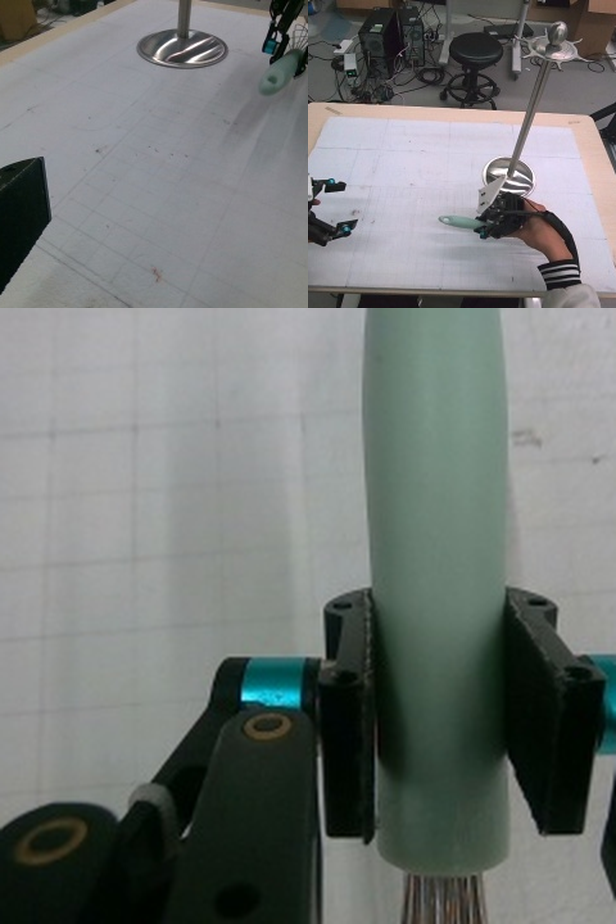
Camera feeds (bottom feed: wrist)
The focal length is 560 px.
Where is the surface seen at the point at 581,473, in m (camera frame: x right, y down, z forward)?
(0.077, -0.040, 0.149)

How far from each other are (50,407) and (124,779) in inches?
4.20

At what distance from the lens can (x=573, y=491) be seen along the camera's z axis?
14.8 cm

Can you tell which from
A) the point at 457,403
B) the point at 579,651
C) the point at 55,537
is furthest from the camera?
the point at 55,537

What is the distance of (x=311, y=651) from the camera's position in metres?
0.15

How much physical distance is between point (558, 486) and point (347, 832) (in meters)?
0.12

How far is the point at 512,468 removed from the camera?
151mm

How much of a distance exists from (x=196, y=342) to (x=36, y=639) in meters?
0.10

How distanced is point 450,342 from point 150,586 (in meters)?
0.10

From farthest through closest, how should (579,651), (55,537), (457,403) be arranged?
(55,537) → (579,651) → (457,403)

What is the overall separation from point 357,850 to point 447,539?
0.293 feet

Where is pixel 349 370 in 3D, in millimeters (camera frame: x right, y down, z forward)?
(13, -72, 162)

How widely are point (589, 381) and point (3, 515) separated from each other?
0.17 metres

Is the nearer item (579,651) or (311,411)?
(579,651)

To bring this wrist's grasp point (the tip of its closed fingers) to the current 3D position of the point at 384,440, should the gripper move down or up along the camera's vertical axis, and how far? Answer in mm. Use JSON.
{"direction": "up", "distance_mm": 32}

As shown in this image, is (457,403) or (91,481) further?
(91,481)

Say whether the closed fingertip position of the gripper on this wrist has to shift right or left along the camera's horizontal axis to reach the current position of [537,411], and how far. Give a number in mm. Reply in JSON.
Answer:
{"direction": "right", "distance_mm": 44}

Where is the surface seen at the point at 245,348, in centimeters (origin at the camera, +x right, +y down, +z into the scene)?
(-1.8, -7.9, 16.7)

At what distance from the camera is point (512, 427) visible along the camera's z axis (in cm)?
15.4

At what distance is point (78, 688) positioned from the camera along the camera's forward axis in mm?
151

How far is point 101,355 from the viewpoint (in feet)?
0.56

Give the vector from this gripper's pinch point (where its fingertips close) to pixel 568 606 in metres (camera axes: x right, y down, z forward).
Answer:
(0.047, -0.009, 0.032)

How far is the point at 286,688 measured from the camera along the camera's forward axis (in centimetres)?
7.9

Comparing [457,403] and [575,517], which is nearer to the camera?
[457,403]

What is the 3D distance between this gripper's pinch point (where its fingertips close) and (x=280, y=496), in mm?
67

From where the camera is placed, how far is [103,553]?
15.8 centimetres

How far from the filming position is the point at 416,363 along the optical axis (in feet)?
0.26
